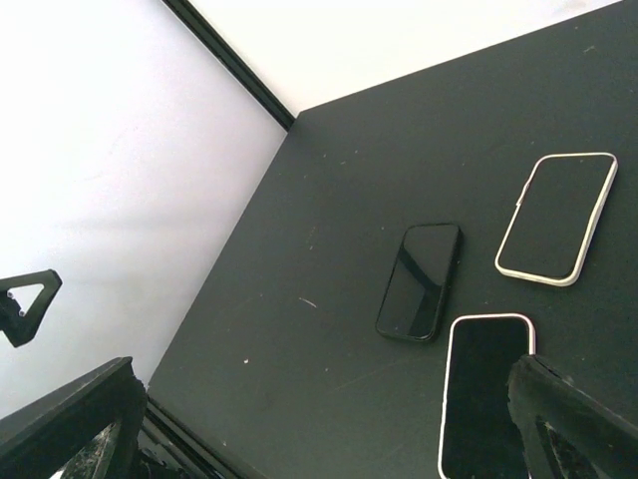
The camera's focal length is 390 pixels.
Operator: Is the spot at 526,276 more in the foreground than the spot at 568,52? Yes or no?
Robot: yes
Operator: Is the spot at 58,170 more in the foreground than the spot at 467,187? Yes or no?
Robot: no
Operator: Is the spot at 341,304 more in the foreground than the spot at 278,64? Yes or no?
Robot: yes
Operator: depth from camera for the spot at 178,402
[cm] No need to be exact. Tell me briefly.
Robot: About 64 centimeters from the camera.
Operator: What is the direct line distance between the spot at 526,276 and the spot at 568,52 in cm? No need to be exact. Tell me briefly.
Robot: It comes to 34 centimeters.
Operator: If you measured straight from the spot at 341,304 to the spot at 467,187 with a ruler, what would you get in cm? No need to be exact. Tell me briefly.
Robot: Best guess: 22 centimeters.
